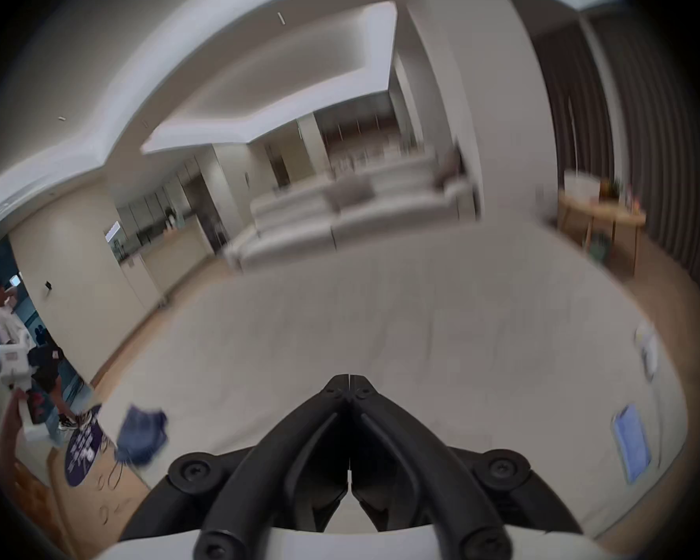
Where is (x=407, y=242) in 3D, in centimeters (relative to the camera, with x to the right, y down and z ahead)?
(26.9, -17.2, 100.7)

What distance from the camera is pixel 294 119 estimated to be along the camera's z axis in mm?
4656

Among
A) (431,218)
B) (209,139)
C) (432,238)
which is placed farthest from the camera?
(209,139)

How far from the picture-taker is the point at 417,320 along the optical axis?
56.2cm

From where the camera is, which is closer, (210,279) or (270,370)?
(270,370)

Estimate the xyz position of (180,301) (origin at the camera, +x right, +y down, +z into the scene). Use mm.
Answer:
(-2466, 296, 2639)

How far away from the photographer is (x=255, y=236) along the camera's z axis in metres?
2.690

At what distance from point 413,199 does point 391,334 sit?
1999mm

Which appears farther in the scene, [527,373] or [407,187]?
[407,187]

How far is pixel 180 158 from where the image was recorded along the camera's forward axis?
3567 millimetres

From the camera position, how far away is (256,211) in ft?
8.748

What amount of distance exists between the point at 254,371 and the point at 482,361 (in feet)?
1.846

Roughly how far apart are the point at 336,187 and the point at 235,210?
3454 mm

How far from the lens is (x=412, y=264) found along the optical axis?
82.2cm

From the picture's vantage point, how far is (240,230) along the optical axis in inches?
191.27

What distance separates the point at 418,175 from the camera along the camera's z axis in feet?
7.147

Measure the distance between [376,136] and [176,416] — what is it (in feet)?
19.795

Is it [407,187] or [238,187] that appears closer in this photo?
[407,187]

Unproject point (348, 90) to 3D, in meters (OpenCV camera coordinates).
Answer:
(-0.009, -4.340, 3.925)

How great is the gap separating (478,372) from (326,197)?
240.3cm

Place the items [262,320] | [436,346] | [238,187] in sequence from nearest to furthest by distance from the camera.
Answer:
[436,346], [262,320], [238,187]

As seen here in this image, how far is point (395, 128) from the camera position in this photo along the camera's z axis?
15.237 ft

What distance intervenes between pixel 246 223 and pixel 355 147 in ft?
10.840
